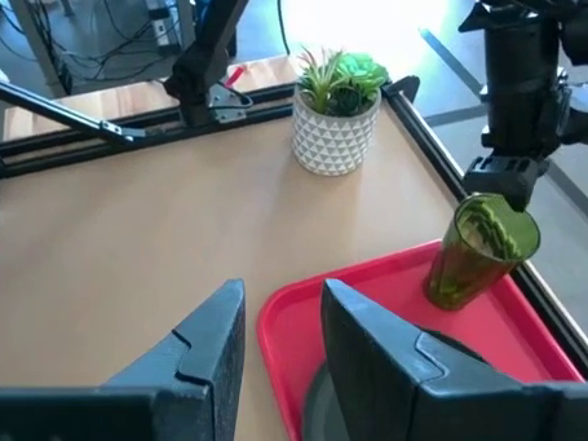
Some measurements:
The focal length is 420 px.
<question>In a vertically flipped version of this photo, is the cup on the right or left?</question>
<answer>right</answer>
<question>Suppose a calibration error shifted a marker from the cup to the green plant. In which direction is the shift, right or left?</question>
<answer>left</answer>
